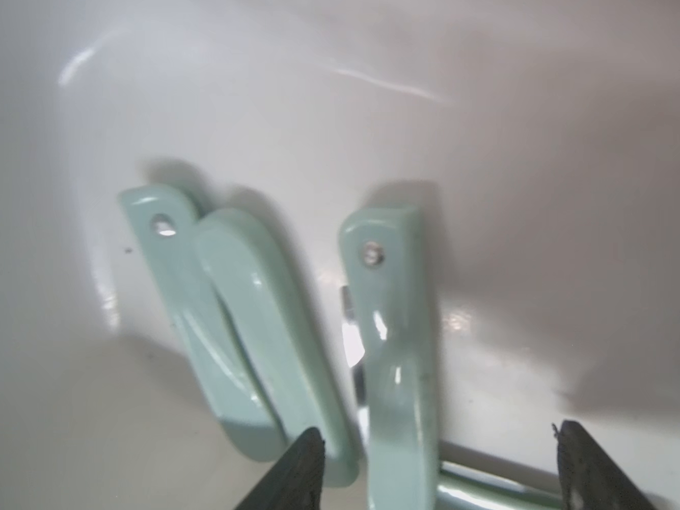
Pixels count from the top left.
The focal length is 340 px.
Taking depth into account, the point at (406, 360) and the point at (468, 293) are 25 mm apart.
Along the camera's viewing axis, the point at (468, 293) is 91 mm out.
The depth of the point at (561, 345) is 86 mm.
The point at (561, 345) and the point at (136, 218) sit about 130 mm from each other.
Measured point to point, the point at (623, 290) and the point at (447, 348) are 49 mm apart.
